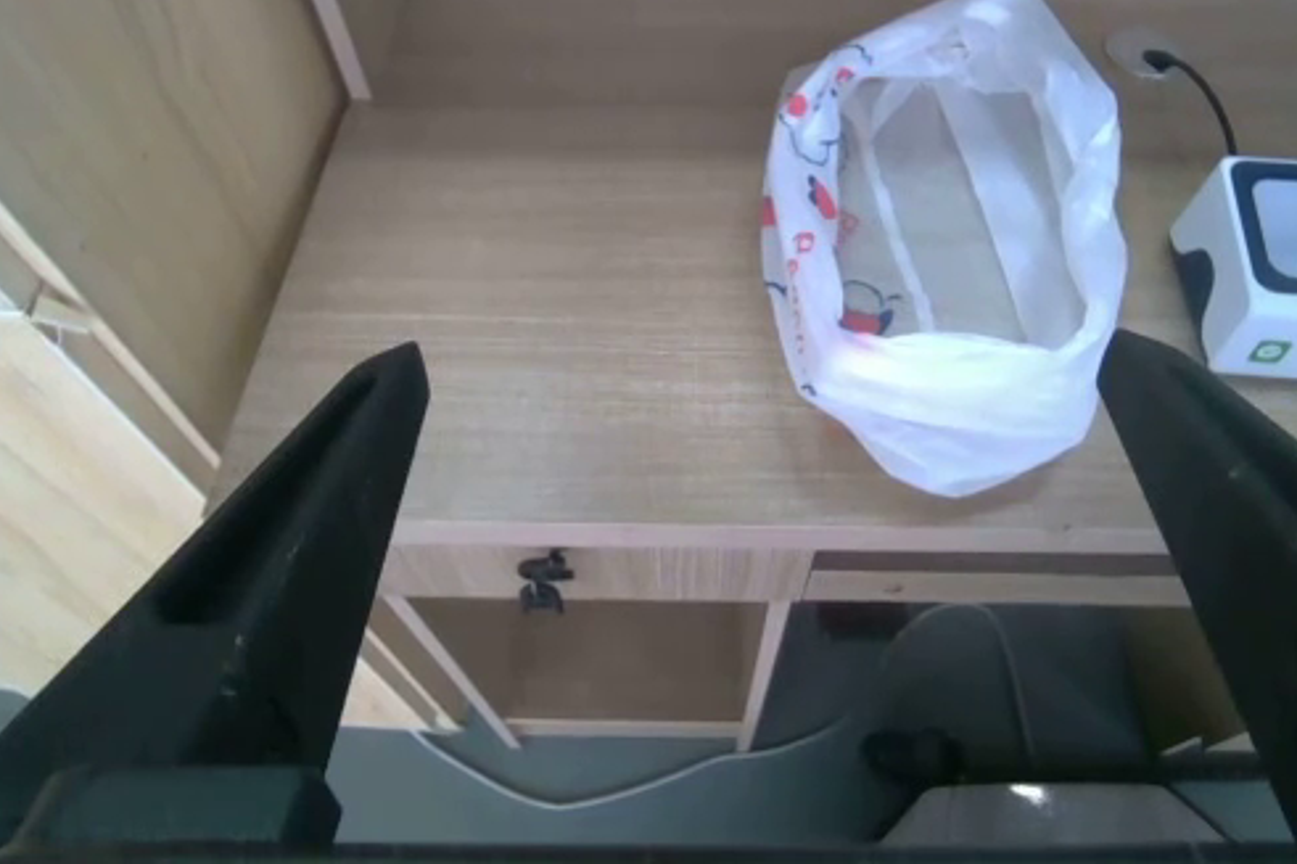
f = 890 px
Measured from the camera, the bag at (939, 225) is 0.535 m away.
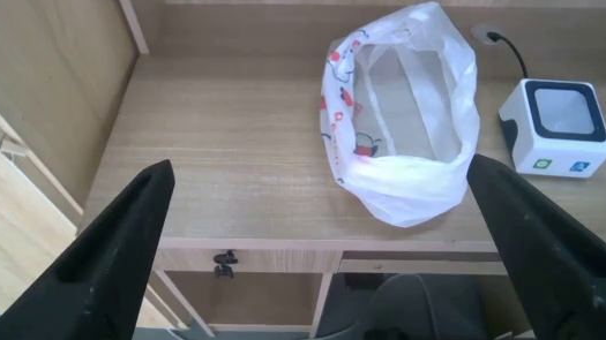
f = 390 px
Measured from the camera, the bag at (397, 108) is 0.534 m away.
